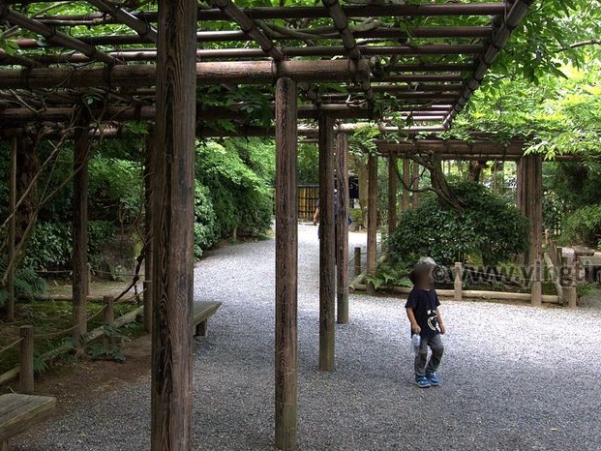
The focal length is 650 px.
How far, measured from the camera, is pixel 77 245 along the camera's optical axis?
25.2ft

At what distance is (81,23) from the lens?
3942 millimetres

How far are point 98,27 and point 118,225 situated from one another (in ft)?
28.4

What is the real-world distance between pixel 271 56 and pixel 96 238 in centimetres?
941

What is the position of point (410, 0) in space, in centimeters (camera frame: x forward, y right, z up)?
(352, 60, 122)

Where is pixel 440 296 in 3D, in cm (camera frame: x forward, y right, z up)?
(1251, 260, -131)

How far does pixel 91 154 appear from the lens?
8.54 m

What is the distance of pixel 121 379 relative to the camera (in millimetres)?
6675

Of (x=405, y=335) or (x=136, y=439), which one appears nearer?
(x=136, y=439)

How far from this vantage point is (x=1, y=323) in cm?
876

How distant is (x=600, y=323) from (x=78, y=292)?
7.98 metres

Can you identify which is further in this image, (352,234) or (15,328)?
(352,234)

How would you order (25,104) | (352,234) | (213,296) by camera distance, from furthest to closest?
(352,234) > (213,296) > (25,104)

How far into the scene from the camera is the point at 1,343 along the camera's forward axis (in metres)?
7.78

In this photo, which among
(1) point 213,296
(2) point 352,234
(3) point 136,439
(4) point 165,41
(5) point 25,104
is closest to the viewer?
(4) point 165,41

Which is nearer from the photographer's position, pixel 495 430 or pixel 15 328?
pixel 495 430

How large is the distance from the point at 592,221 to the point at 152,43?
16703 mm

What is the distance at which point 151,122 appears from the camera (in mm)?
7713

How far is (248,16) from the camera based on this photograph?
3724mm

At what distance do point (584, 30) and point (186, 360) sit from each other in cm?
563

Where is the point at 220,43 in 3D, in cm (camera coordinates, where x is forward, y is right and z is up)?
(532, -67, 153)

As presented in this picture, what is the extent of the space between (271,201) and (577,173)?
9.73 meters

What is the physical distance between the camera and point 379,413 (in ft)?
19.8
